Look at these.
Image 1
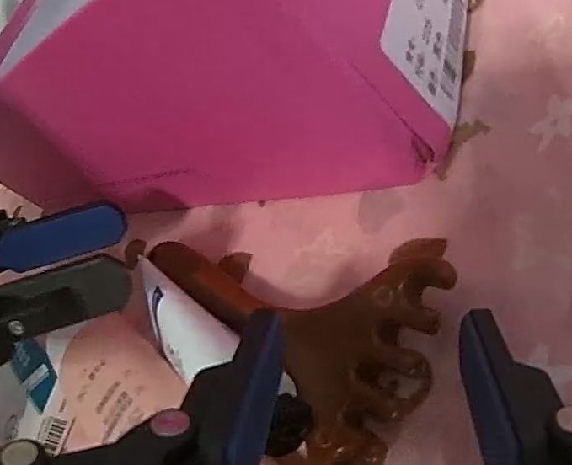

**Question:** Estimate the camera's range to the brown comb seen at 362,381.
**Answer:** The brown comb seen at 362,381 sits about 12.5 cm away.

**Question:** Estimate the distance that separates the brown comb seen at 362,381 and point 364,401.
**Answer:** ~0.5 cm

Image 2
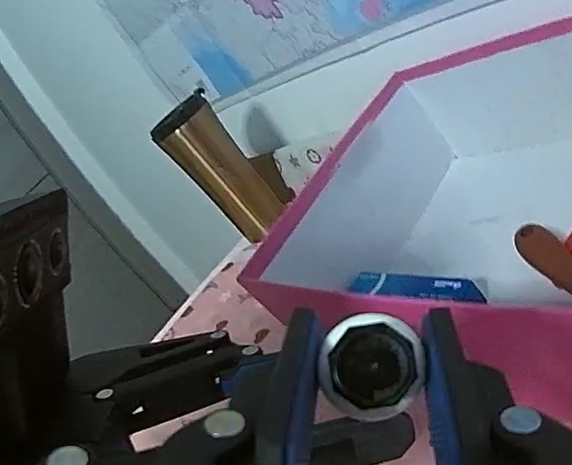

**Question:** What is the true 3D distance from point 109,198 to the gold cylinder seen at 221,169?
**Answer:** Close to 92.4 cm.

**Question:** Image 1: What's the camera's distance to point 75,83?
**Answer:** Close to 14.5 cm.

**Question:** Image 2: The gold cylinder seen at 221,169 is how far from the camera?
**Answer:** Maybe 59.4 cm.

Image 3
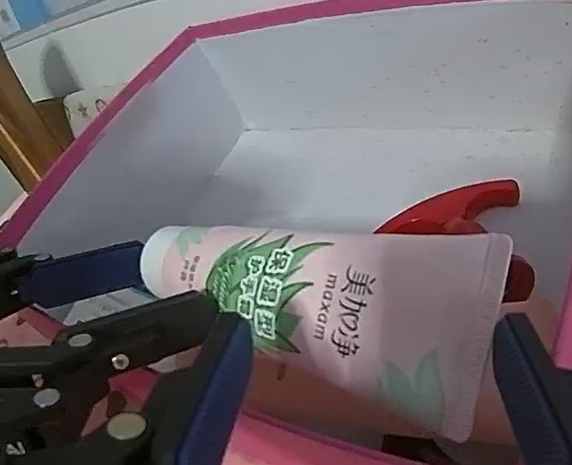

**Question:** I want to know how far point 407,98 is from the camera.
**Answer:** 32.5 cm from the camera.

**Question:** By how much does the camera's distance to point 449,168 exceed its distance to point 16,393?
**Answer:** Just about 18.2 cm.

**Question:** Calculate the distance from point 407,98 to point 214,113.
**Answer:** My estimate is 15.4 cm.

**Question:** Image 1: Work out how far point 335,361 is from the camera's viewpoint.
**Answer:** The camera is 13.1 cm from point 335,361.

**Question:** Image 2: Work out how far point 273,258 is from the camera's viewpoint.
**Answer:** 35.5 cm or so.

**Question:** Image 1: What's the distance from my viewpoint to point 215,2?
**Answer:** 10.0 cm or so.

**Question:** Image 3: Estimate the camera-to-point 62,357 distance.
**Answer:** It's roughly 13.3 cm from the lens.

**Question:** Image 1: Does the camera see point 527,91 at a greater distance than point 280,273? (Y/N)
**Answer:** N.

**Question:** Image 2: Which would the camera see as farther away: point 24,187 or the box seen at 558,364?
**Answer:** Point 24,187 is more distant.

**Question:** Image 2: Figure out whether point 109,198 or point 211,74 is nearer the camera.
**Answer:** Pretty sure it's point 211,74.

